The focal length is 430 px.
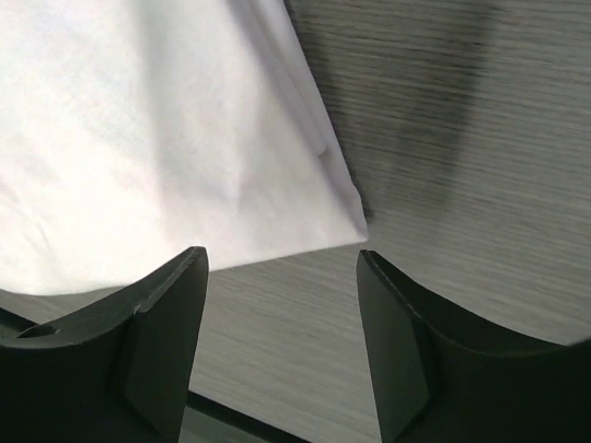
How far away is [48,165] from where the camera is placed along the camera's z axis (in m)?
0.187

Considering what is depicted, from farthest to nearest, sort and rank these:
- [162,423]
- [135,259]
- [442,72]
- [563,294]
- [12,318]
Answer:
[12,318], [135,259], [563,294], [442,72], [162,423]

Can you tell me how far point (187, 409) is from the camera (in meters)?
0.309

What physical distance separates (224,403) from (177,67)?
225mm

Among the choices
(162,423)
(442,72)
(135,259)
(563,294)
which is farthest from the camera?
(135,259)

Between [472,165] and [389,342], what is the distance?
78mm

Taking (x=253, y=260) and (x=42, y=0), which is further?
(x=253, y=260)

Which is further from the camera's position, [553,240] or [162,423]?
[553,240]

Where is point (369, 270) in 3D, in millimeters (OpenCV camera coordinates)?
(22, 14, 126)

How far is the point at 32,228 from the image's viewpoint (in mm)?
216

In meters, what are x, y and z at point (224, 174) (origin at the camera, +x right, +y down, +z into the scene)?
(-0.027, -0.018, 0.163)

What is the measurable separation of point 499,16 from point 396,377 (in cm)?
10.6

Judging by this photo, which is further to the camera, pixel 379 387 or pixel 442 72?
pixel 442 72

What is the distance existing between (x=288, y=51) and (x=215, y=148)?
1.71 inches

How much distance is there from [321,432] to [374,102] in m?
0.205

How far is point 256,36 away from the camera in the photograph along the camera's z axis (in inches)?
5.43

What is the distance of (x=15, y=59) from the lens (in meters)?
0.162

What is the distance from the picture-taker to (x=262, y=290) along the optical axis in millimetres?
219

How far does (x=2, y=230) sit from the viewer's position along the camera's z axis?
0.748ft

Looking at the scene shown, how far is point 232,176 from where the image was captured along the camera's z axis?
0.536ft

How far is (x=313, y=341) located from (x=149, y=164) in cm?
12.3

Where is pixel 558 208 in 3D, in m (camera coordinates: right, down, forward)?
(0.090, -0.005, 0.147)

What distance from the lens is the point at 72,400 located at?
0.058m
